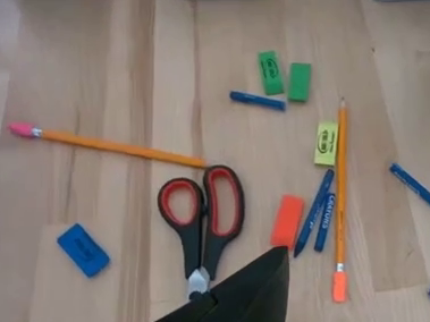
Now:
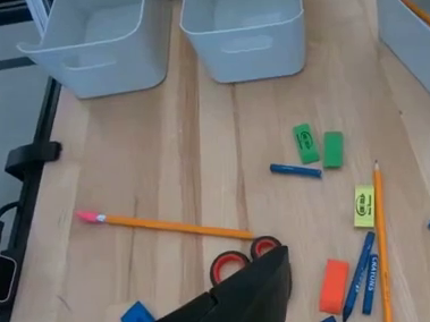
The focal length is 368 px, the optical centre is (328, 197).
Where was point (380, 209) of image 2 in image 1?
[342, 147]
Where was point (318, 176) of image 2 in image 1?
[281, 108]
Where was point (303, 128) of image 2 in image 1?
[269, 55]
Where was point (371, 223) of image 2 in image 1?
[332, 162]
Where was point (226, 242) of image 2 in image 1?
[177, 168]
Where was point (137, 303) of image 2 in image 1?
[76, 225]
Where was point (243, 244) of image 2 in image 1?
[195, 171]
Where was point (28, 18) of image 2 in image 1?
out of view
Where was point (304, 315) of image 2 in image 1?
[255, 247]
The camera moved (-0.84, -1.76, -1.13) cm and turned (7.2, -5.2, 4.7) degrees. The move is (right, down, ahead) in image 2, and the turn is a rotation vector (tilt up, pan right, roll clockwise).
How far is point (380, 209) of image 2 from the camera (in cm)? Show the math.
Match in image 1: (342, 147)
Lens distortion: small
With the camera's turn undone = (342, 147) rotated by (-7.2, 5.2, -4.7) degrees = (373, 191)
Parallax in y = 191 - 209 = -18 px
Pixels from centre = 191 - 197 = -6 px
Depth = (focal length * move down - pixels from centre * move ahead) / parallax = (368 * (-1.76) - (-6) * (-1.13)) / (-18) = (-647.68 - 6.78) / (-18) = -654.46 / (-18) = 36.4 cm
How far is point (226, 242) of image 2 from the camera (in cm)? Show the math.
Match in image 1: (177, 168)
Lens distortion: small
With the camera's turn undone = (177, 168) rotated by (-7.2, 5.2, -4.7) degrees = (215, 225)
Parallax in y = 225 - 242 = -17 px
Pixels from centre = 225 - 197 = 28 px
Depth = (focal length * move down - pixels from centre * move ahead) / parallax = (368 * (-1.76) - 28 * (-1.13)) / (-17) = (-647.68 - (-31.64)) / (-17) = -616.04 / (-17) = 36.2 cm
